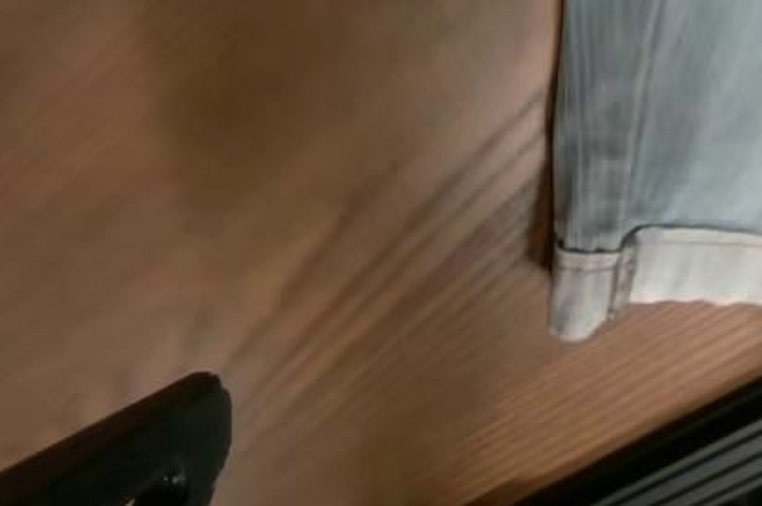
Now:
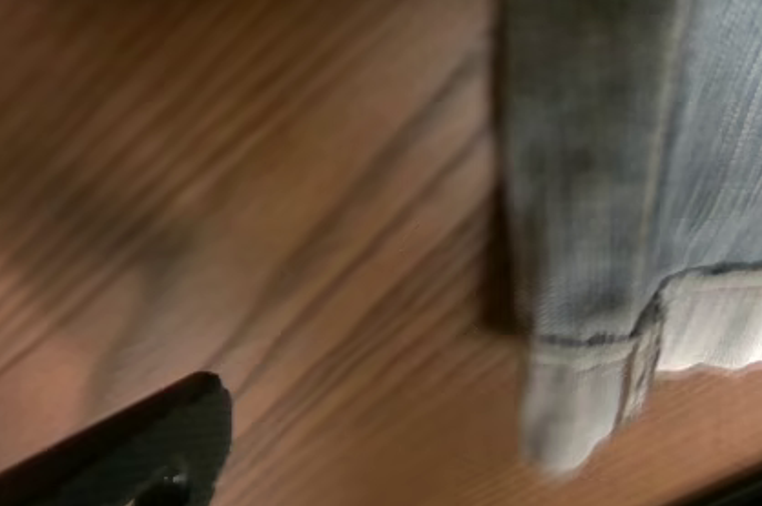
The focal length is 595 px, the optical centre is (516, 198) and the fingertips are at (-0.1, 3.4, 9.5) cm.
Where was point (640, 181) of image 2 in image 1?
[624, 157]
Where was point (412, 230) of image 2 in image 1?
[497, 189]
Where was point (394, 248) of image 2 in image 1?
[483, 200]
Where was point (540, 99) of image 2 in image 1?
[574, 113]
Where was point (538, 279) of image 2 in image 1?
[567, 213]
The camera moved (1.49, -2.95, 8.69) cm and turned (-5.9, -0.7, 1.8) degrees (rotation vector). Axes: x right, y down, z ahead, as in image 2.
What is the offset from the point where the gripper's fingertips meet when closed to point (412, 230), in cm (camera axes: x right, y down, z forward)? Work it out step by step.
Same point in image 1: (497, 189)
Lens distortion: small
Corrected for the turn = (497, 189) rotated by (5.9, 0.7, -1.8) degrees = (503, 128)
Disparity in y = 128 - 230 = -102 px
Pixels from centre = 128 - 198 = -70 px
Depth = (focal length * move down - pixels from centre * move ahead) / disparity = (595 * (-2.95) - (-70) * 8.69) / (-102) = (-1755.25 - (-608.3)) / (-102) = -1146.95 / (-102) = 11.2 cm
Right of the camera = (x - centre x) * depth / focal length = (412 - 516) * 11.2 / 595 = -2.0 cm
Down from the camera = (y - centre y) * depth / focal length = (230 - 198) * 11.2 / 595 = 0.6 cm
Offset = (right, down, depth) - fingertips = (-2.0, 0.6, 11.2) - (-0.1, 3.4, 9.5) = (-1.9, -2.8, 1.7) cm
Is that point where the fingertips would close? no
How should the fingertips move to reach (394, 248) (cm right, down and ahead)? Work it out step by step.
Same point in image 1: (483, 200)
Lens distortion: small
Corrected for the turn = (483, 200) rotated by (5.9, 0.7, -1.8) degrees = (489, 139)
Disparity in y = 139 - 248 = -109 px
Pixels from centre = 139 - 198 = -59 px
Depth = (focal length * move down - pixels from centre * move ahead) / disparity = (595 * (-2.95) - (-59) * 8.69) / (-109) = (-1755.25 - (-512.71)) / (-109) = -1242.54 / (-109) = 11.4 cm
Right of the camera = (x - centre x) * depth / focal length = (394 - 516) * 11.4 / 595 = -2.3 cm
Down from the camera = (y - centre y) * depth / focal length = (248 - 198) * 11.4 / 595 = 1.0 cm
Offset = (right, down, depth) - fingertips = (-2.3, 1.0, 11.4) - (-0.1, 3.4, 9.5) = (-2.2, -2.4, 1.9) cm
Is that point where the fingertips would close? no
